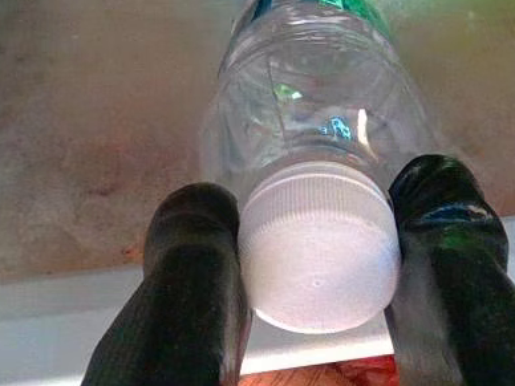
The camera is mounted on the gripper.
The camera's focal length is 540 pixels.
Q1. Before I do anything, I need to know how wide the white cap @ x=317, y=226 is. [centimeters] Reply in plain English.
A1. To grasp the white cap @ x=317, y=226, the gripper must open about 2.6 cm.

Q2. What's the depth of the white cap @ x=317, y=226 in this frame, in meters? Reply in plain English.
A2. The white cap @ x=317, y=226 sits 0.086 m from the camera.

